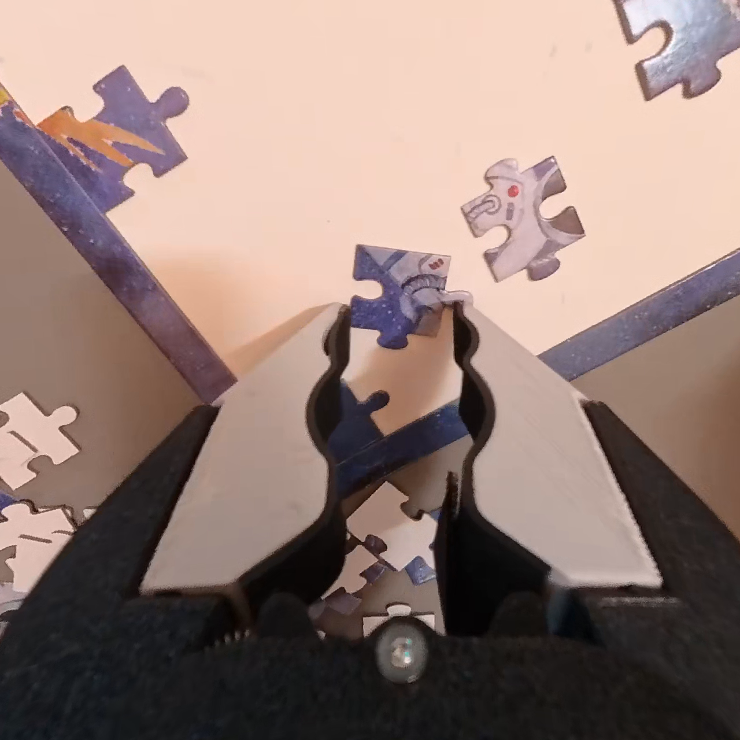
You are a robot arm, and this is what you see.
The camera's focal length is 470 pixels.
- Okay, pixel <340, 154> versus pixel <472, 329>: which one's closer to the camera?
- pixel <472, 329>
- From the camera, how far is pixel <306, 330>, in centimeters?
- approx. 12.0cm
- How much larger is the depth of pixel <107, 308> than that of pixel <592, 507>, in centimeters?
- approx. 8.8cm
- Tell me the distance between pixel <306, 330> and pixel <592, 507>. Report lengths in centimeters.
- approx. 7.7cm
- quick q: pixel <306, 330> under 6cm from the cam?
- no
